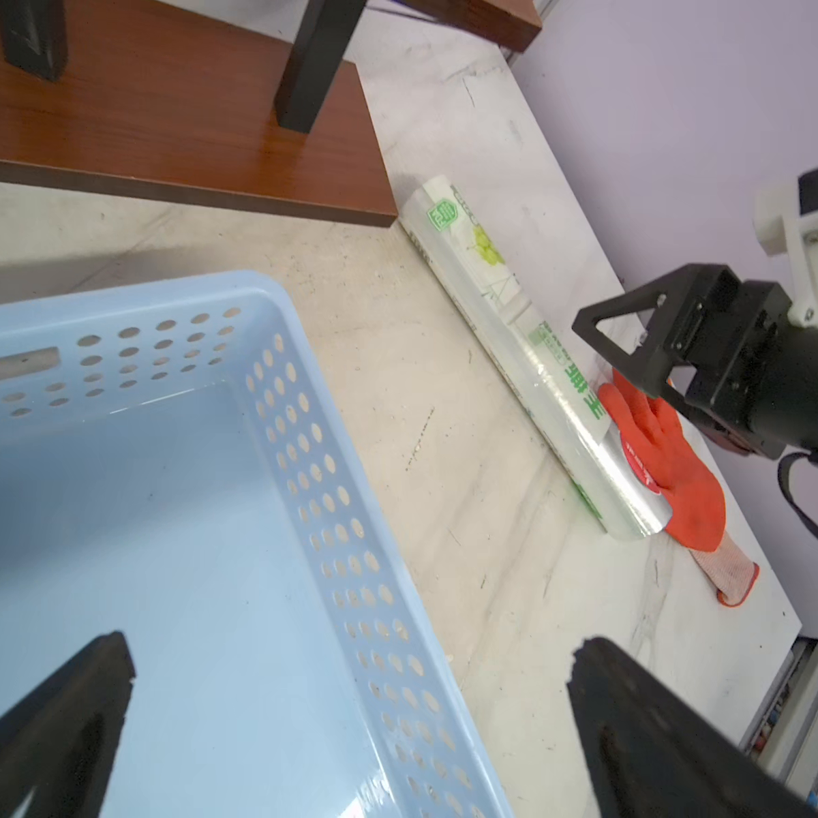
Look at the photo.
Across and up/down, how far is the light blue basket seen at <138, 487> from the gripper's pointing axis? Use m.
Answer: You'd move 0.111 m left and 0.052 m down.
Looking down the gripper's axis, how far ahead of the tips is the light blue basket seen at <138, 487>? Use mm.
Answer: That'd be 128 mm.
